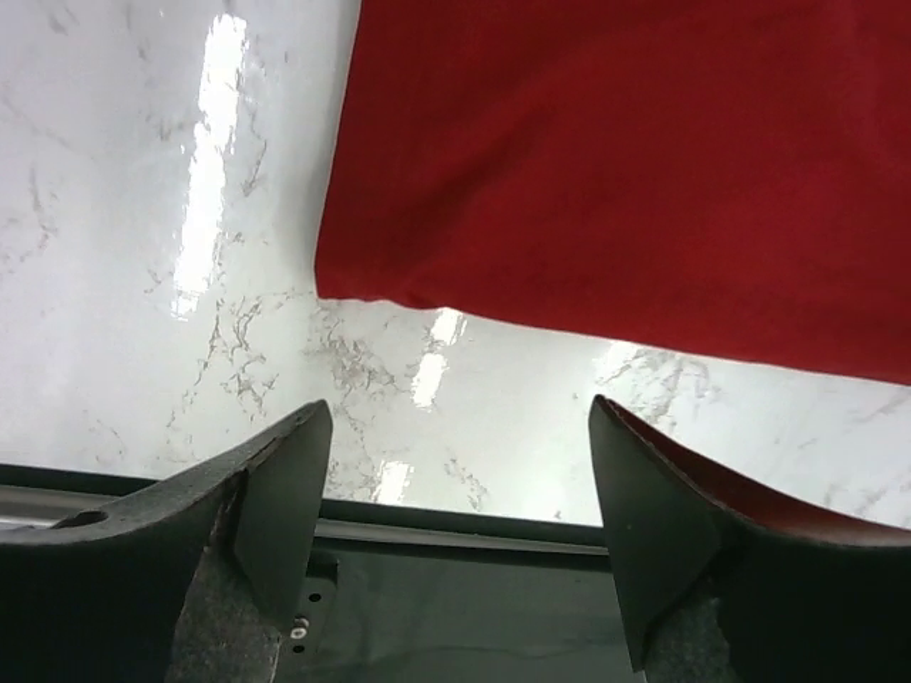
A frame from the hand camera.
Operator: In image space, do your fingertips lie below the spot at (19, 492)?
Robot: No.
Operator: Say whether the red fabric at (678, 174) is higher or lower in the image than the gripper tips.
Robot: Higher.
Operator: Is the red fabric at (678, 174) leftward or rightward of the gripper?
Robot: Right.
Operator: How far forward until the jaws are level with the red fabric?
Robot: 119 mm.
